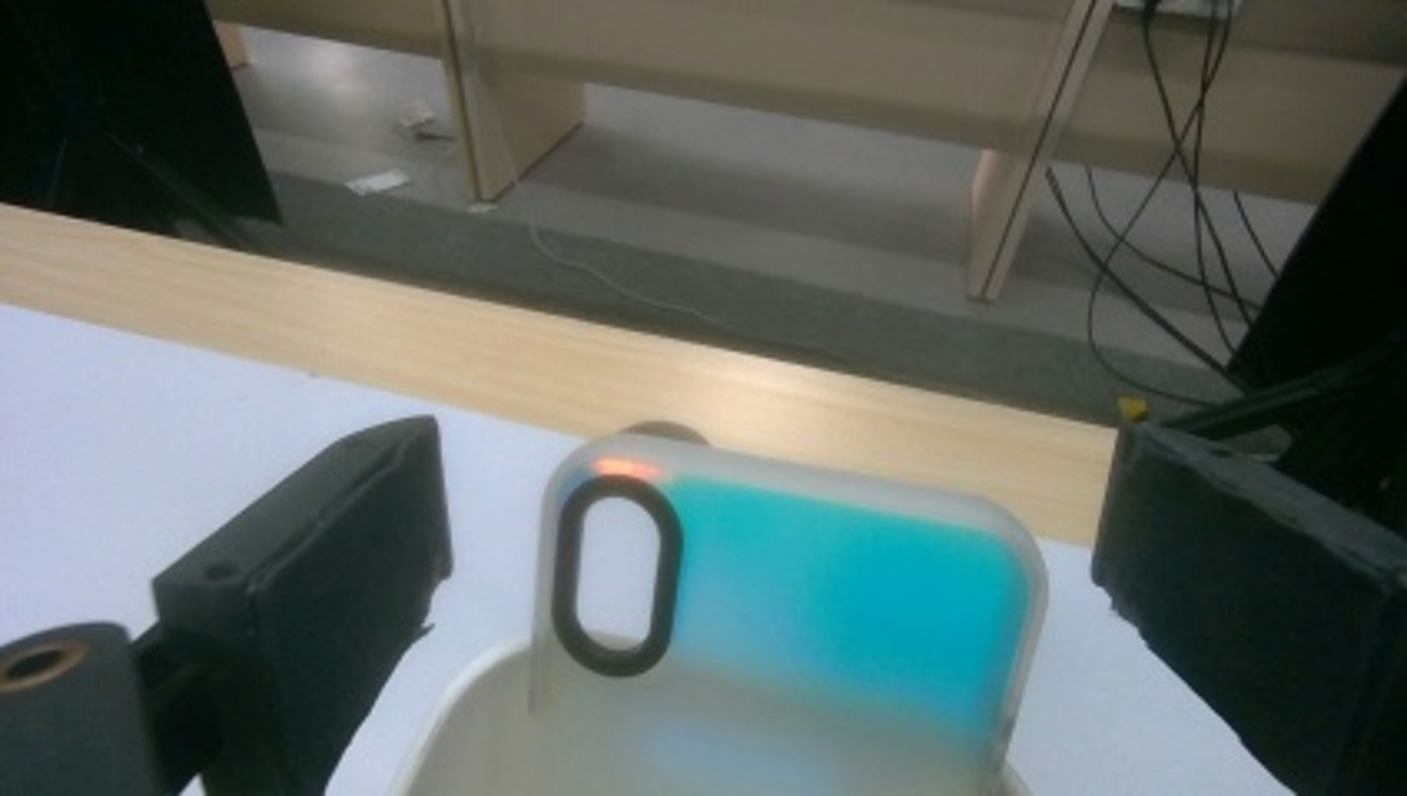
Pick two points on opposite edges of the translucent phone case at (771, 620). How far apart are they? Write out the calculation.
Real span ≈ 7.6 cm
Opposite edges: (537, 611), (1037, 631)
Apparent span = √((1037 − 537)² + (631 − 611)²) = 500 px
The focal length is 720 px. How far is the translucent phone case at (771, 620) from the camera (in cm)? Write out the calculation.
Distance = focal length × real span ÷ apparent span = 720 × 7.6 ÷ 500 = 10.9 cm
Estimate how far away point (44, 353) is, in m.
0.32
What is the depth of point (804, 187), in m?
1.94
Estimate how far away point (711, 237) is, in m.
1.72
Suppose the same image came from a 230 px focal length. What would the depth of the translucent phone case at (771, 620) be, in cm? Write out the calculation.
Distance = focal length × real span ÷ apparent span = 230 × 7.6 ÷ 500 = 3.5 cm
